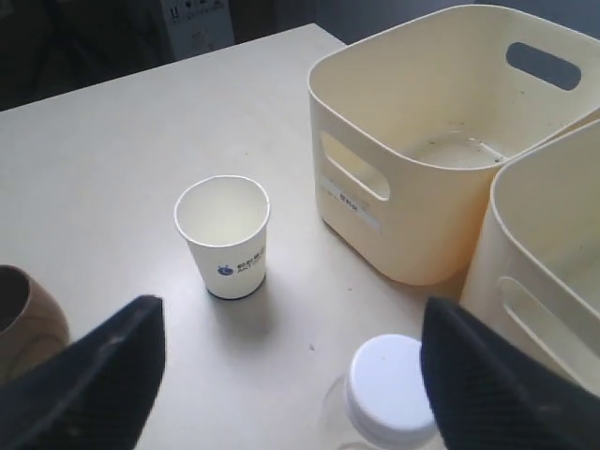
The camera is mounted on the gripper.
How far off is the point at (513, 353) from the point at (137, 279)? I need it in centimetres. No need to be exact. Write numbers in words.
thirty-six centimetres
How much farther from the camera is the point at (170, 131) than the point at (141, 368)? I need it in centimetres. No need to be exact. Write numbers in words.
forty-six centimetres
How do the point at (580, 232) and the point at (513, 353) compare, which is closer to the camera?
the point at (513, 353)
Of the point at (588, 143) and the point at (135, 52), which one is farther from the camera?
the point at (135, 52)
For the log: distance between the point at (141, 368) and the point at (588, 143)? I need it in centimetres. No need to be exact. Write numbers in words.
thirty-three centimetres
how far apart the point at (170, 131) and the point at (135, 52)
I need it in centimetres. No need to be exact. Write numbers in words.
one hundred twenty-nine centimetres
